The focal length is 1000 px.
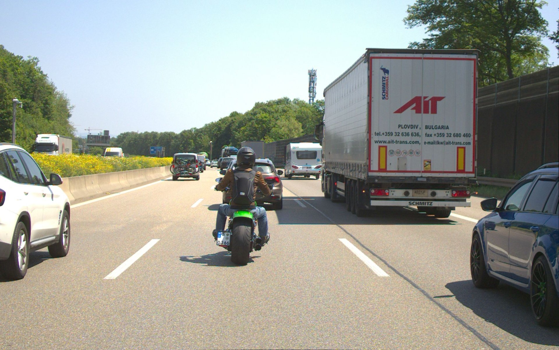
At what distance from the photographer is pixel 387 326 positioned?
30.2 feet

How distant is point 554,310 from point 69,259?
8122 mm

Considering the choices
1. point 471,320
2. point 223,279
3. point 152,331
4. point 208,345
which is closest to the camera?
point 208,345

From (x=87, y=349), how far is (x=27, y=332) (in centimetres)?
104

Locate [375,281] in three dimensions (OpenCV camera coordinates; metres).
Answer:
(1.21, 1.35, 12.35)

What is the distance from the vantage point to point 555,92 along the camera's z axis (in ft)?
127

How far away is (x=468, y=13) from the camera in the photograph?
74.3m

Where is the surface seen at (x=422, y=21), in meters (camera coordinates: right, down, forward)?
(11.15, -11.53, 77.10)

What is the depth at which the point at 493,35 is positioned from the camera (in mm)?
72252

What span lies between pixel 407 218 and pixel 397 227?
11.3 ft

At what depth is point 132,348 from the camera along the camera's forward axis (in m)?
7.94

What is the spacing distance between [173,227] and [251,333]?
12813mm

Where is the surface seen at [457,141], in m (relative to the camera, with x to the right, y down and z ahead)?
(4.08, -0.67, 22.65)

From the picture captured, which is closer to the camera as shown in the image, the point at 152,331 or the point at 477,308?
the point at 152,331

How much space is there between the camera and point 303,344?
8259 millimetres

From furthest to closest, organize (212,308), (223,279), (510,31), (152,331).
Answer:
(510,31) > (223,279) > (212,308) > (152,331)

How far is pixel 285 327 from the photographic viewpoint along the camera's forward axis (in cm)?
897

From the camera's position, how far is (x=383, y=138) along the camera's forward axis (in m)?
22.4

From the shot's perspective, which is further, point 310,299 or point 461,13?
point 461,13

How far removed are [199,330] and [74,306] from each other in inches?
76.6

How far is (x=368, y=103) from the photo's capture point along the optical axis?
81.8ft

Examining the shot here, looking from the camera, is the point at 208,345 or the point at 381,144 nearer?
the point at 208,345

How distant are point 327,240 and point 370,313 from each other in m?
8.60
